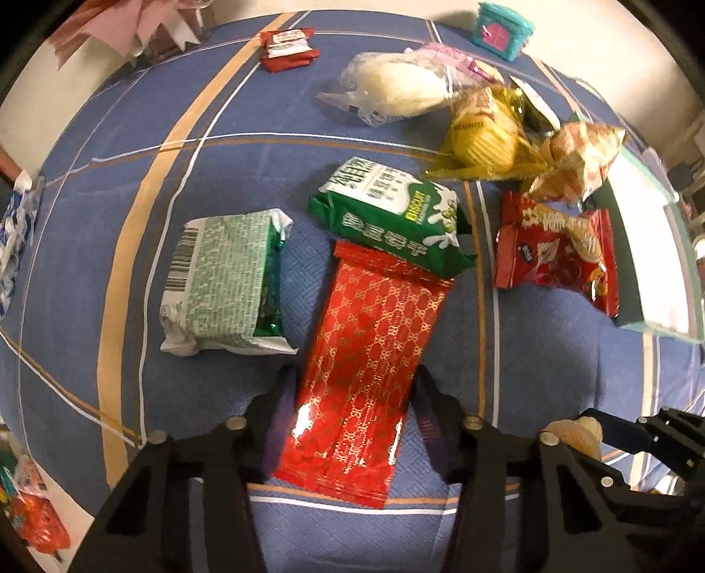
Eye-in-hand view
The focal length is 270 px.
depth order the spot at pixel (177, 313) vs the spot at pixel (231, 371) - farther:
the spot at pixel (231, 371)
the spot at pixel (302, 110) range from camera:
6.3 inches
depth at the spot at pixel (538, 322):
5.1 inches
camera-to-spot at pixel (333, 455) distance:
4.0 inches
the spot at pixel (188, 193) range from camera:
5.6 inches
the spot at pixel (320, 210) z distance from camera:
4.7 inches
